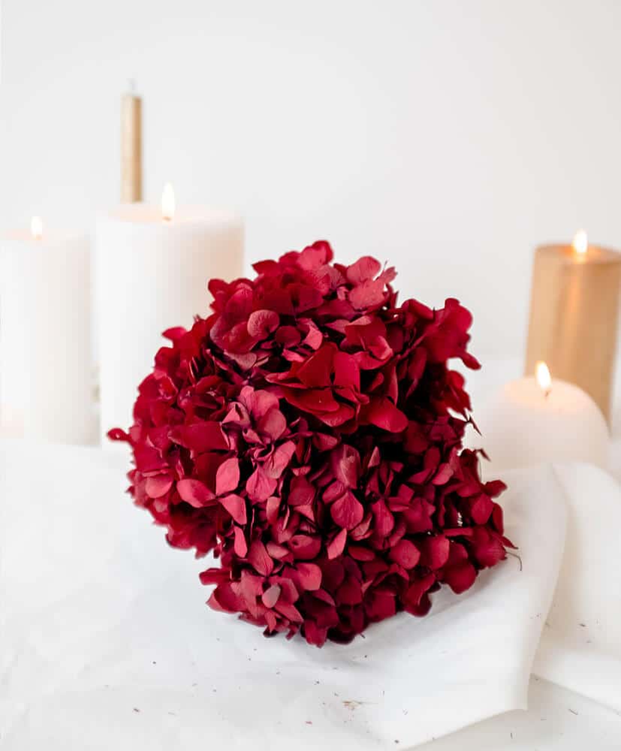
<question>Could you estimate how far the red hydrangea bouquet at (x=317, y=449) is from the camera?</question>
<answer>69.7cm</answer>
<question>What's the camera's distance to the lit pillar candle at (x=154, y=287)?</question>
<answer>91.5cm</answer>
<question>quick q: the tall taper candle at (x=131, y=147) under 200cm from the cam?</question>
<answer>Yes</answer>
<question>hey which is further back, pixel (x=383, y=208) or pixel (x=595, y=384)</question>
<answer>Pixel (x=383, y=208)</answer>
